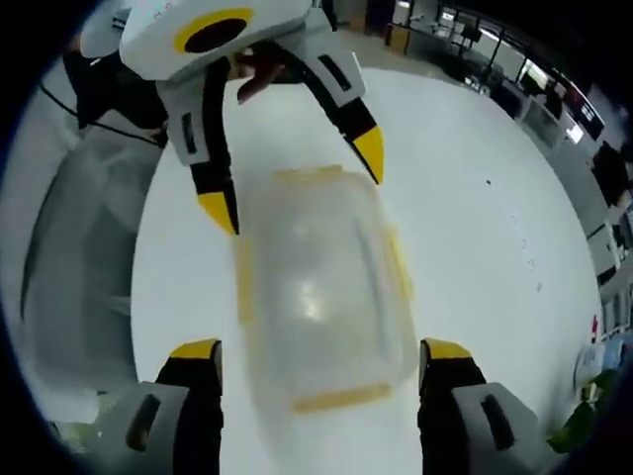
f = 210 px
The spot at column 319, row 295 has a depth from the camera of 0.20 metres.
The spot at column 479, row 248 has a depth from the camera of 0.22 metres.
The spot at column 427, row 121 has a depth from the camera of 0.34 metres.
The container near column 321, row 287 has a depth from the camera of 0.20 metres.
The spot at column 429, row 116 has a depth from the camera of 0.35 metres.
